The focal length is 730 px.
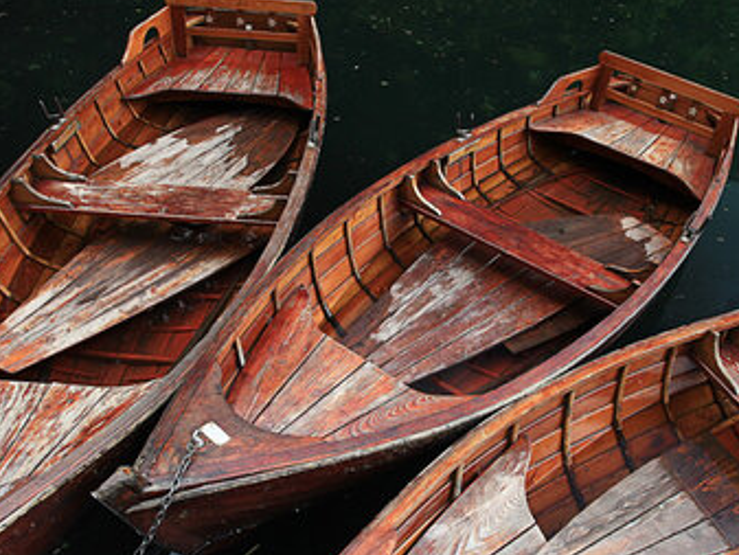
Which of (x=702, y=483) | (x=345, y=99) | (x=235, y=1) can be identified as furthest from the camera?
(x=345, y=99)

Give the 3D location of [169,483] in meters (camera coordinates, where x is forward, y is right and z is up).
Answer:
(4.14, -1.13, -1.18)

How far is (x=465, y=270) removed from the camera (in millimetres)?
6683

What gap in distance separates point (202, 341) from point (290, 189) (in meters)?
2.24

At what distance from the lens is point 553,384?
4.91 meters

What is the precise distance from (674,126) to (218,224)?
222 inches

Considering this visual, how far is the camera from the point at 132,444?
188 inches

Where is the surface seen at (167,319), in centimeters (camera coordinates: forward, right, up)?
(637, -174, -37)

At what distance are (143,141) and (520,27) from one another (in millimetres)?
8358

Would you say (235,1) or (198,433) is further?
(235,1)

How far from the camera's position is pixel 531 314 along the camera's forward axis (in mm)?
6251

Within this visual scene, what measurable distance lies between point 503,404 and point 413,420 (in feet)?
2.18

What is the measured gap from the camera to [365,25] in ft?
44.1

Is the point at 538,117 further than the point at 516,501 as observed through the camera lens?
Yes

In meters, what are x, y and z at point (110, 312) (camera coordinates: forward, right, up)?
(5.91, -2.06, -0.29)

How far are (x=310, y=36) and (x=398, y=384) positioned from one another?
5.87 m

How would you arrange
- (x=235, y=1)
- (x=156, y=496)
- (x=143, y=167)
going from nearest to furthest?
(x=156, y=496) → (x=143, y=167) → (x=235, y=1)

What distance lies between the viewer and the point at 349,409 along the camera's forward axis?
496 cm

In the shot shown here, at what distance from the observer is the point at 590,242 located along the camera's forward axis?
24.6ft

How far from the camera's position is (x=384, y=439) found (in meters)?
4.47

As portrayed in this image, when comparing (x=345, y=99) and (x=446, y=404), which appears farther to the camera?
(x=345, y=99)

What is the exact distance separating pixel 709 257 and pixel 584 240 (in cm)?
245

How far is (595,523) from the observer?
462 centimetres
